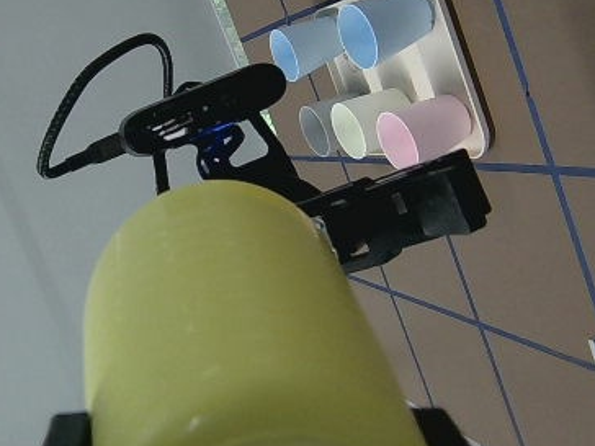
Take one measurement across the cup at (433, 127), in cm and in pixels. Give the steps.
True span: about 10.0 cm
Edges: (381, 143), (469, 117)
Span in pixels = sqrt((469 - 381)^2 + (143 - 117)^2) = 92 px
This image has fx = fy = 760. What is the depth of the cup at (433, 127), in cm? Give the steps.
Depth = focal length * true span / span in pixels = 760 * 10.0 / 92 = 82.6 cm
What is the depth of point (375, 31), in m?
0.81
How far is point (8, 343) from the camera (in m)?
2.08
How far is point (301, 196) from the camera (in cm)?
39.0
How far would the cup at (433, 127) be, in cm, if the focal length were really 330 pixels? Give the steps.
Depth = focal length * true span / span in pixels = 330 * 10.0 / 92 = 35.9 cm
